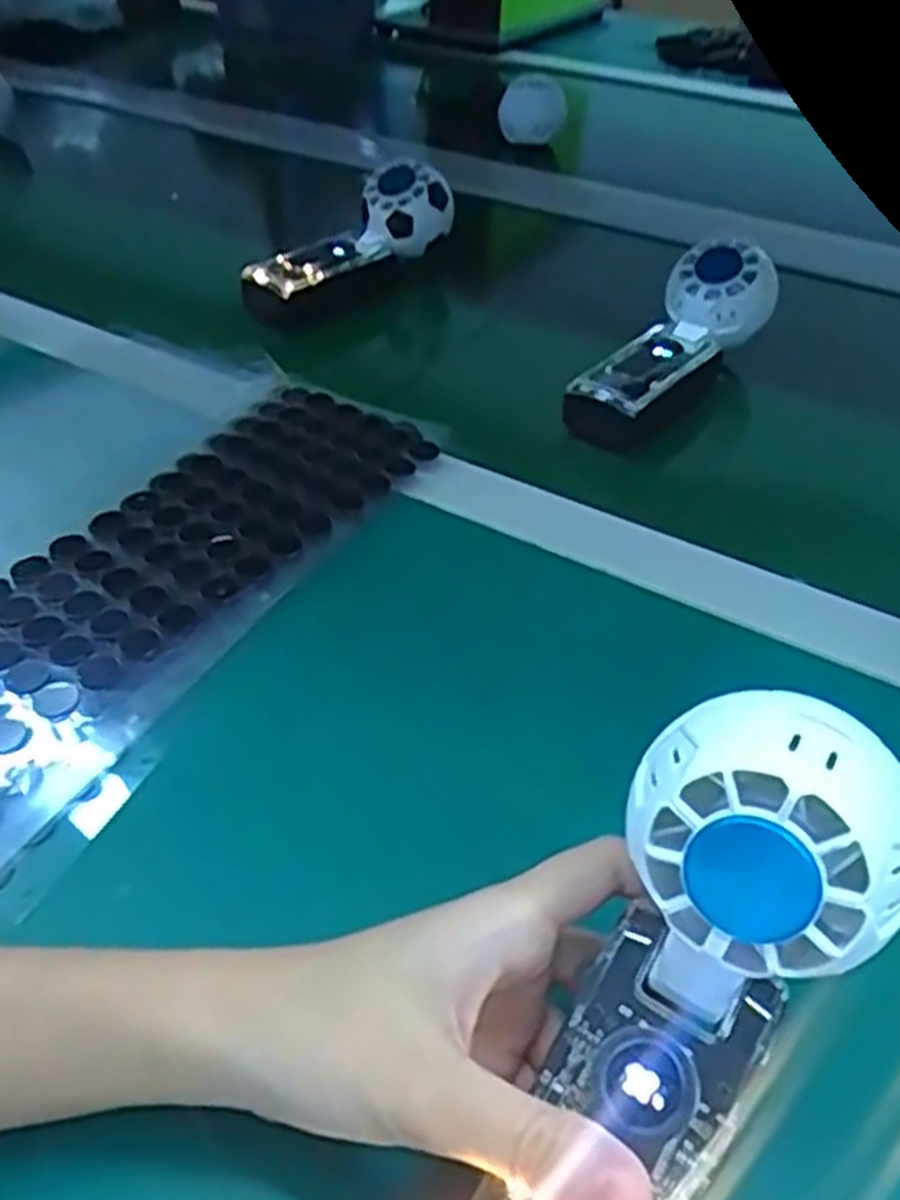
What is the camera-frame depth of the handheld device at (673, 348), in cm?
51.8
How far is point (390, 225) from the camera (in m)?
0.588
